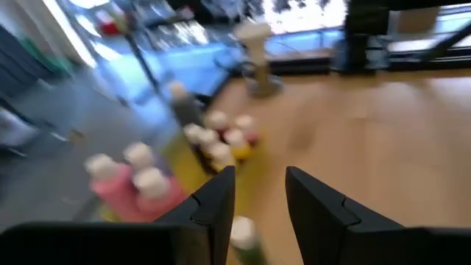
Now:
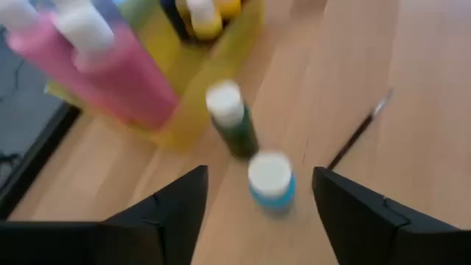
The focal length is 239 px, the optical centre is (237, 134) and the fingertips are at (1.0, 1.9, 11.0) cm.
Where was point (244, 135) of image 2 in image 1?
[258, 256]
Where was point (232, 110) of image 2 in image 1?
[247, 238]
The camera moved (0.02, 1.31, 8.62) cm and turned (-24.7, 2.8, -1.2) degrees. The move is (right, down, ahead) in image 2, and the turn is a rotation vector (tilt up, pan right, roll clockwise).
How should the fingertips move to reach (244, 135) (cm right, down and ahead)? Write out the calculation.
In image 1: (258, 256)
Lens distortion: small
Corrected for the turn = (258, 256) rotated by (24.7, -2.8, 1.2) degrees = (243, 144)
Shift in y = 144 − 135 = 9 px, too small to triangulate
Depth ≈ 21.2 cm
Right of the camera = (x − centre x) × depth / focal length = (244 − 237) × 21.2 / 239 = 0.6 cm
Down from the camera = (y − centre y) × depth / focal length = (135 − 134) × 21.2 / 239 = 0.1 cm
From the fingertips = (right, down, depth) − fingertips = (0.6, 0.1, 21.2) − (1.0, 1.9, 11.0) = (-0.4, -1.8, 10.2) cm
Between the fingers? no
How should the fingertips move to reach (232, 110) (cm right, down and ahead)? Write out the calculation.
In image 1: (247, 238)
Lens distortion: small
Corrected for the turn = (247, 238) rotated by (24.7, -2.8, 1.2) degrees = (234, 129)
Shift in y = 129 − 110 = 19 px
Pixels from centre = 129 − 134 = -5 px
Depth = (focal length × move down − pixels from centre × move ahead) / shift = (239 × 1.31 − (-5) × 8.62) / 19 = (313.09 − (-43.1)) / 19 = 356.19 / 19 = 18.7 cm
Right of the camera = (x − centre x) × depth / focal length = (232 − 237) × 18.7 / 239 = -0.4 cm
Down from the camera = (y − centre y) × depth / focal length = (110 − 134) × 18.7 / 239 = -1.9 cm
From the fingertips = (right, down, depth) − fingertips = (-0.4, -1.9, 18.7) − (1.0, 1.9, 11.0) = (-1.4, -3.8, 7.7) cm
Between the fingers? no
